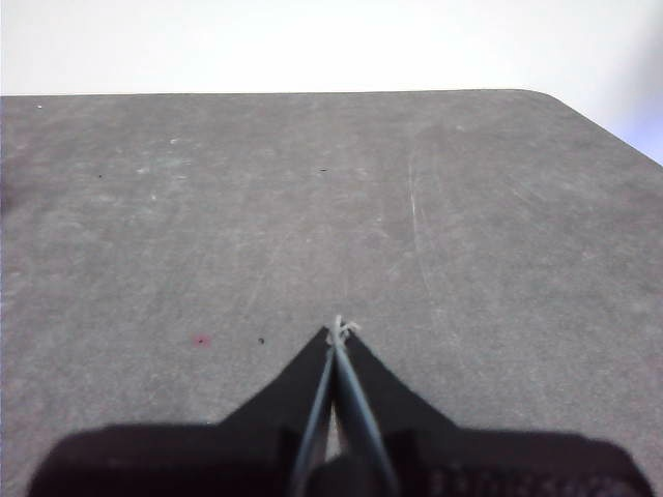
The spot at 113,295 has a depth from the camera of 321 millimeters.
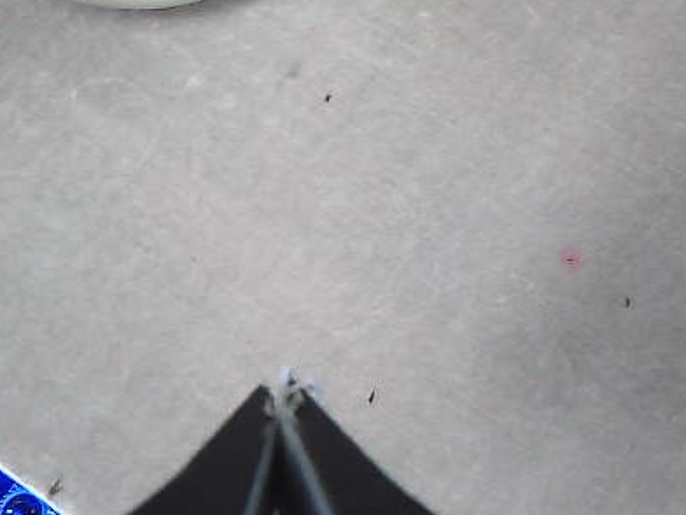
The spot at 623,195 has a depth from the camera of 451 millimeters.
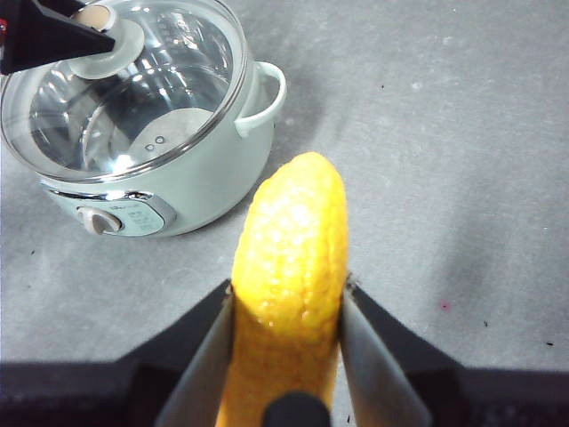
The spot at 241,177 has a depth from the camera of 411 millimeters.
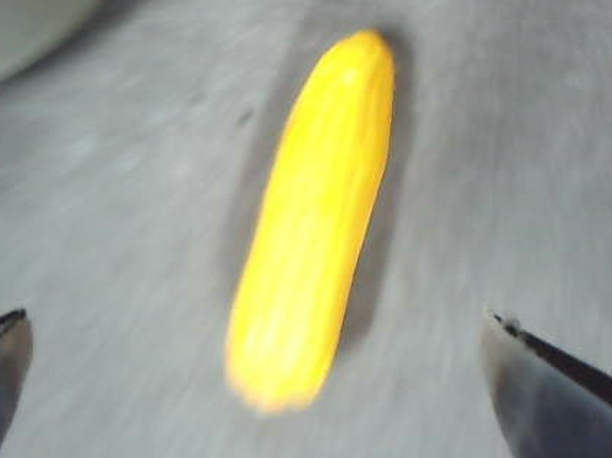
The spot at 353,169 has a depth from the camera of 232 millimeters.
